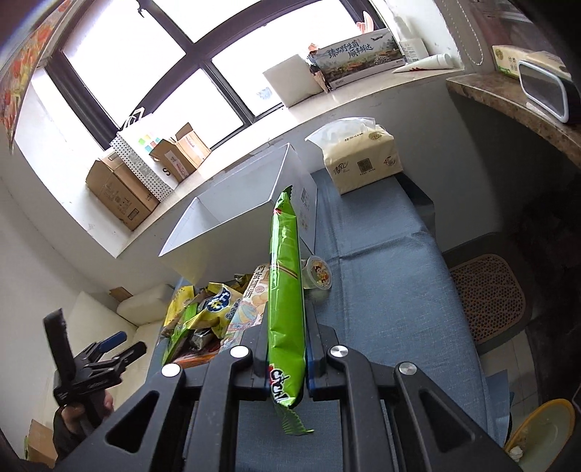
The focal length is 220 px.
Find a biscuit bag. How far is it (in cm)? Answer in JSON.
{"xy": [285, 287], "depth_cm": 10.1}
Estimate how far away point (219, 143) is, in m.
1.007
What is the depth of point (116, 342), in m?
0.269
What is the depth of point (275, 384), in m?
0.070
